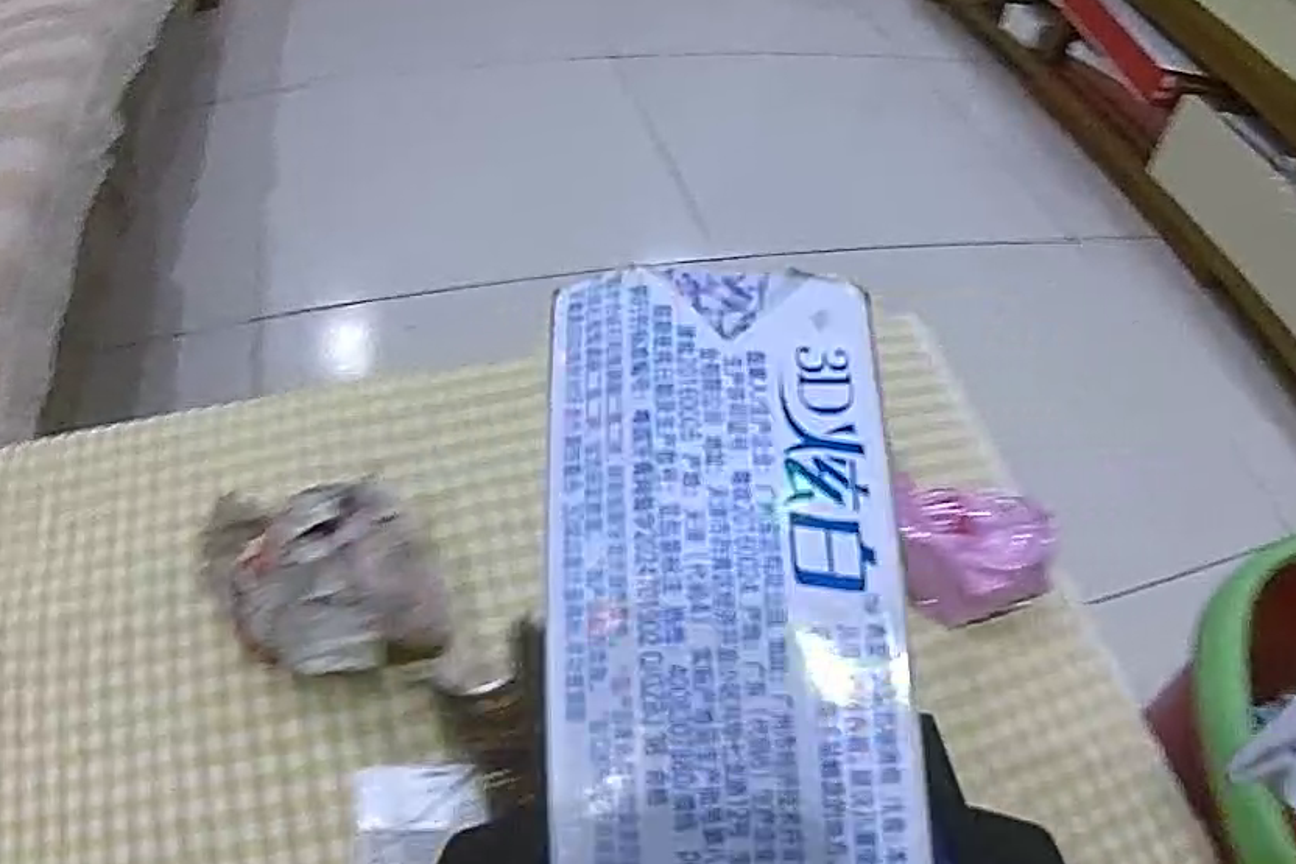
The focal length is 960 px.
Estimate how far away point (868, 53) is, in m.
1.731
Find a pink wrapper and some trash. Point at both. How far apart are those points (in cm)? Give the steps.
Pink wrapper: at (979, 554), depth ≈ 38.3 cm
Trash: at (331, 583), depth ≈ 29.1 cm
Gap in the image plane ≈ 22.9 cm
Depth gap = 38.3 - 29.1 = 9.2 cm
Distance = √(gap in the image plane² + depth gap²) = √(22.9² + 9.2²) = 24.7 cm
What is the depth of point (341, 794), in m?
0.302
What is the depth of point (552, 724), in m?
0.089
